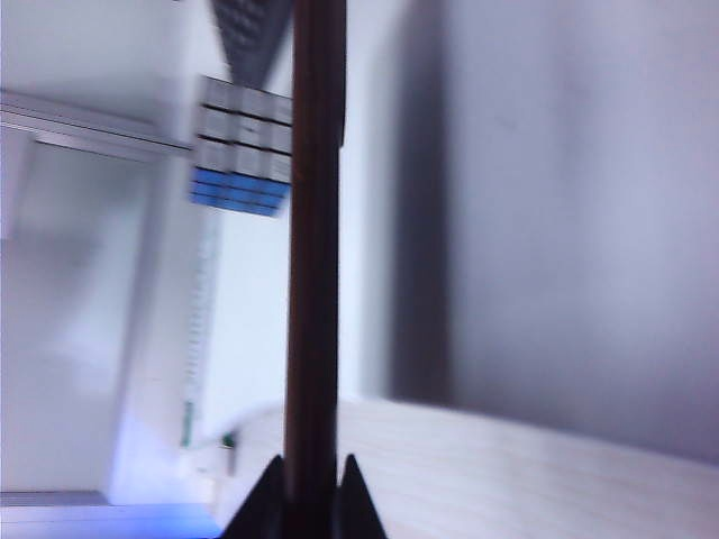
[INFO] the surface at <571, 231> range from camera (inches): 3.7
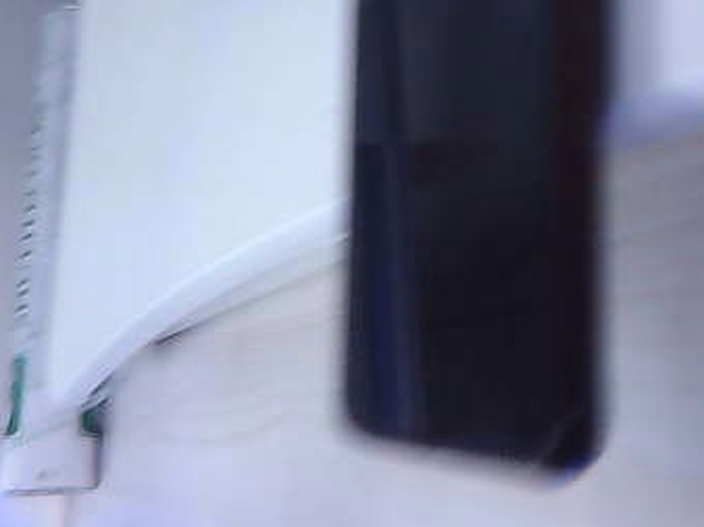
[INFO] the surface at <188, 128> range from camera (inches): 14.1
